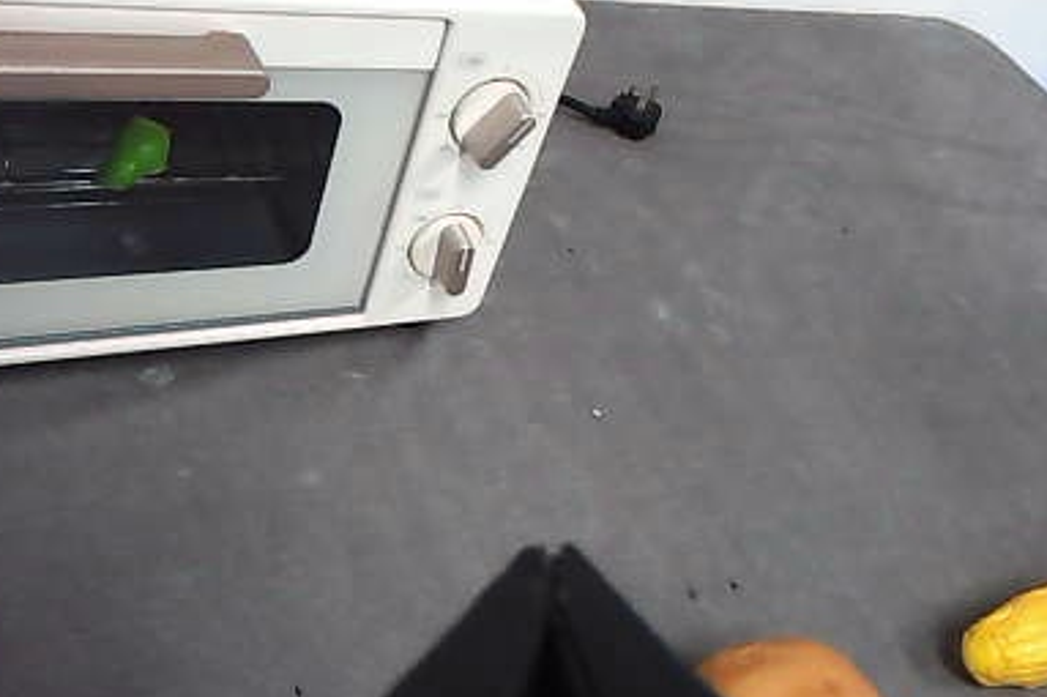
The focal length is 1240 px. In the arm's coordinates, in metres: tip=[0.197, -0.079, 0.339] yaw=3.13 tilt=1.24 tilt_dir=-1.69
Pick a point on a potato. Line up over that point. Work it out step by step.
Potato: pixel (796, 690)
Going straight down, the gripper lands: below the picture
Gap right in the picture ≈ 0.185 m
Gap up in the picture ≈ 0.203 m
Picture right, in the arm's axes = (cos(yaw), sin(yaw)) = (cos(3.13), sin(3.13)) = (-1.000, 0.012)
Picture up, in the arm's axes = (-sin(yaw), cos(yaw)) = (-0.012, -1.000)
Move = gap right × picture right + gap up × picture up = 0.185 × (-1.000, 0.012) + 0.203 × (-0.012, -1.000) = (-0.187, -0.201) m
Target = tip + move = (0.197, -0.079) + (-0.187, -0.201) = (0.010, -0.280) m
Distance to move = √((-0.187)² + (-0.201)²) = 0.275 m
Lined up before the move (within 0.02 m)? 0.275 ≥ 0.02, so no
